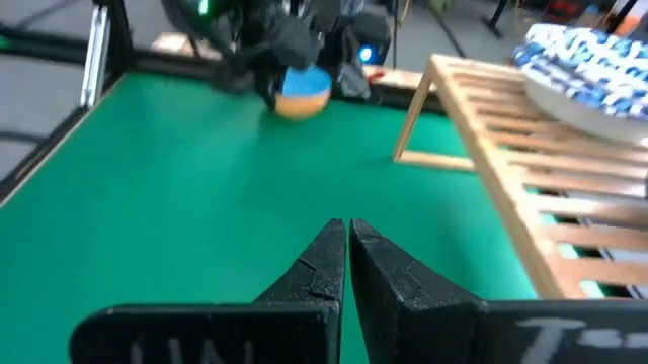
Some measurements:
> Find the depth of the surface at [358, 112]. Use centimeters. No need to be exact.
Depth: 62 centimeters.
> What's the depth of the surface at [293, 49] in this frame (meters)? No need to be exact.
I'd estimate 0.41 meters.
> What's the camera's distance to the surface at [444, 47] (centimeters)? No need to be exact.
Estimated at 320 centimeters.
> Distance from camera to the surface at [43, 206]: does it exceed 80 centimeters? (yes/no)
No.
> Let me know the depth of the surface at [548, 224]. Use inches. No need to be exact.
9 inches.
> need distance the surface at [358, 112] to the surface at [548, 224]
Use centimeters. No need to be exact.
Around 44 centimeters, point to point.
